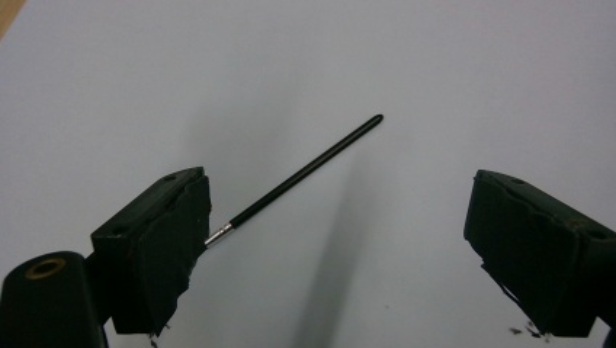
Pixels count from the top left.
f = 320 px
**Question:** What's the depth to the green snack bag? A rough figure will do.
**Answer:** I don't see a green snack bag.

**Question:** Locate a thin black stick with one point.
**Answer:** x=305, y=174

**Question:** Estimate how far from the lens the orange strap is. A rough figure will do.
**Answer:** This image doesn't seem to have an orange strap in it.

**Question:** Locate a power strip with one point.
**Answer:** This photo doesn't show any power strip.

